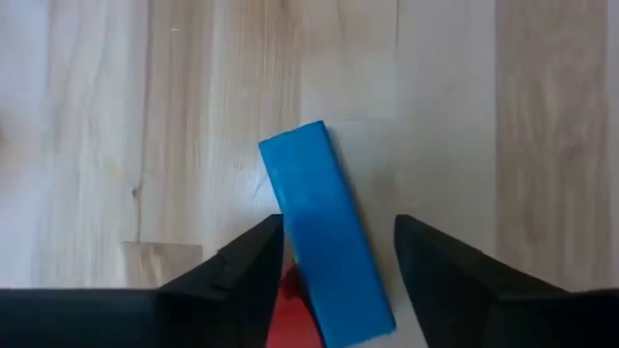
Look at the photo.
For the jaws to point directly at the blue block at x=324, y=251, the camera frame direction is down.
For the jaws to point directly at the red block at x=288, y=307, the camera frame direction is down.
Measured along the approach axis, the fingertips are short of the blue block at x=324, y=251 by 0.9 centimeters.
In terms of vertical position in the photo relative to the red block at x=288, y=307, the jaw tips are further up.
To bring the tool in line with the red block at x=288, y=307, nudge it left.
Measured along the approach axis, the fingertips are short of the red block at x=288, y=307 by 0.6 centimeters.
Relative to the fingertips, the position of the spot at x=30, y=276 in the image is lower.
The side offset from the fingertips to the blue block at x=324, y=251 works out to 0.5 centimeters left.
